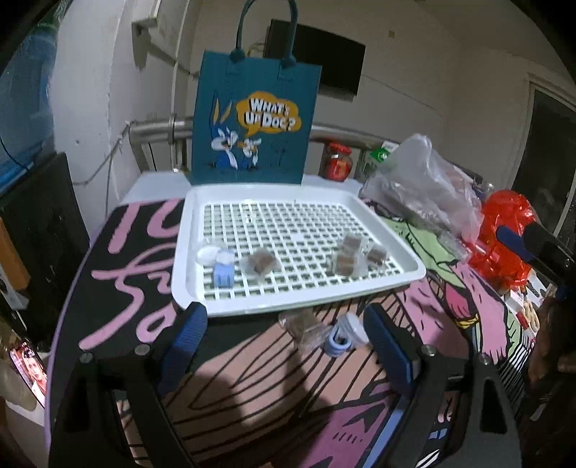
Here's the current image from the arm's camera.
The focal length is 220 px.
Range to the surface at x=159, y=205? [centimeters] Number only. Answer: 34.0
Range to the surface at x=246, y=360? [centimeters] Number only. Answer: 17.5
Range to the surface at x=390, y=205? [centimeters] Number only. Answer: 47.5
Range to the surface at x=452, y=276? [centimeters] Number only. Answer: 31.9
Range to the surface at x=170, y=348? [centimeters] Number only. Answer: 7.0
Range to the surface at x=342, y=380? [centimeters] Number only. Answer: 16.9
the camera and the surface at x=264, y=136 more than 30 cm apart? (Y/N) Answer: Y
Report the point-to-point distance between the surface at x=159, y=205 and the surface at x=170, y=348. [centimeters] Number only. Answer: 34.0
